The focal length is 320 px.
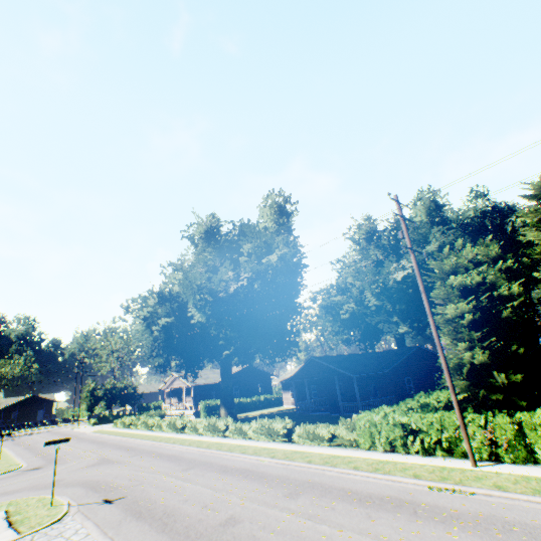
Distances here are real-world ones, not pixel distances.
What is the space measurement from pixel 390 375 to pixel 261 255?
704 inches

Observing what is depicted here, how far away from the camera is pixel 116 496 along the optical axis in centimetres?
1396

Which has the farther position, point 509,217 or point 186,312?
point 509,217

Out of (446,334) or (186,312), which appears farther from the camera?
(186,312)

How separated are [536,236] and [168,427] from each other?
1817 inches

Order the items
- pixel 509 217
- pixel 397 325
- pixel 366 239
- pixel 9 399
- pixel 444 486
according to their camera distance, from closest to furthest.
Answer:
pixel 444 486
pixel 397 325
pixel 366 239
pixel 509 217
pixel 9 399

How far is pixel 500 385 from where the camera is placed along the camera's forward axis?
2234cm

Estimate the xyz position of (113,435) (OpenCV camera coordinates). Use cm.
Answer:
(-1740, 1831, 3518)

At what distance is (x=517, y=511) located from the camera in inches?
358

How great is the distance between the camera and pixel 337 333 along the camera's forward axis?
57042 millimetres

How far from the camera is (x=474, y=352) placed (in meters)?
23.3

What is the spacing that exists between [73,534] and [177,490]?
4.38 m

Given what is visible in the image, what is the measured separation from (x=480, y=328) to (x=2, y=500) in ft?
100

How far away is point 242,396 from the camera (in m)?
51.5

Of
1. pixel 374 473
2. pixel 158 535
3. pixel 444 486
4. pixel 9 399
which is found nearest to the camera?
pixel 158 535

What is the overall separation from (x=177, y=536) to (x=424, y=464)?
392 inches

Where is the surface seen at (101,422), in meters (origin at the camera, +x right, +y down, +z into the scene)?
(-29.33, 26.42, 54.95)

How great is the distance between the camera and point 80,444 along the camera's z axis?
1243 inches

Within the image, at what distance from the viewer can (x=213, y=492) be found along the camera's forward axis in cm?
1318

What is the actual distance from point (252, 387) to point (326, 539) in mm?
46689

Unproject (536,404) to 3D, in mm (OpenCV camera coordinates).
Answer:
(20135, 10238, 25455)

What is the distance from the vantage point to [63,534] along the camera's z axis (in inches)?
410

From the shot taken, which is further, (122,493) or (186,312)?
(186,312)
